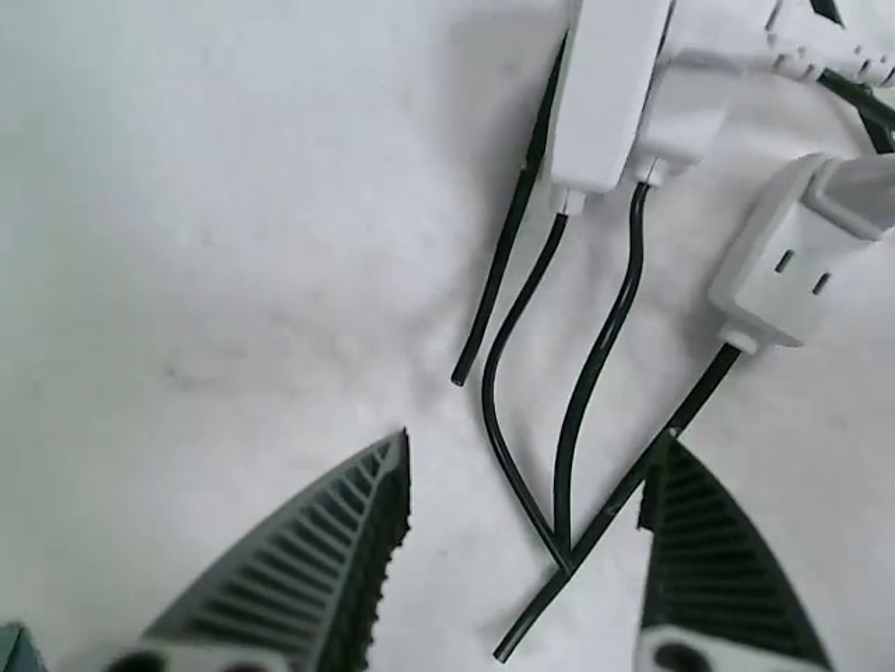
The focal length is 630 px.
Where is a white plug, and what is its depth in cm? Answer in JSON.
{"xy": [825, 209], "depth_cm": 16.3}
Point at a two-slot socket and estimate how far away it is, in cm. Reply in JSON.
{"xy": [790, 252], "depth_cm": 16.7}
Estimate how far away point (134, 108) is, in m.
0.19
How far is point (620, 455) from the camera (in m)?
0.20
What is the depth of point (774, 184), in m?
0.17
